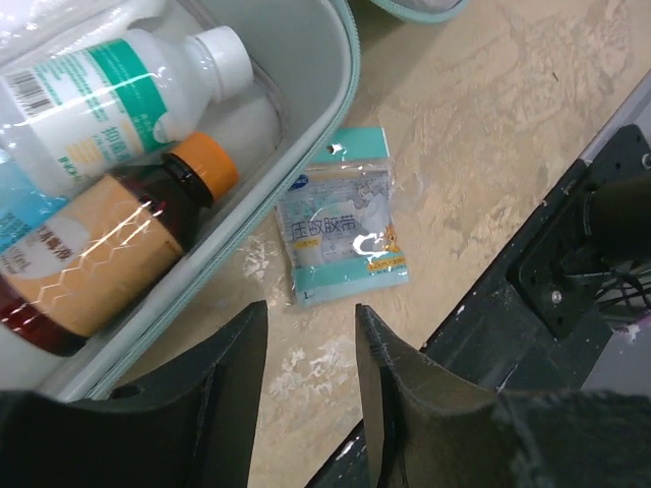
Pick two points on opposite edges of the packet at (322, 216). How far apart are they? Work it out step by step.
Physical size ≈ 6.9 cm
Edge pixels: (278, 224), (390, 206)
Size in the image = √((390 − 278)² + (224 − 206)²) = 113 px
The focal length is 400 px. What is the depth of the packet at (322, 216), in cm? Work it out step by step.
Distance = focal length × physical size / size in the image = 400 × 6.9 / 113 = 24.4 cm
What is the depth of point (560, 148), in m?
0.322
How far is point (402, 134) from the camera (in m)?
0.259
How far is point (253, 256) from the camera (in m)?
0.215
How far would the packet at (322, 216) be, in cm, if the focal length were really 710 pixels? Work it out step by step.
Distance = focal length × physical size / size in the image = 710 × 6.9 / 113 = 43.4 cm
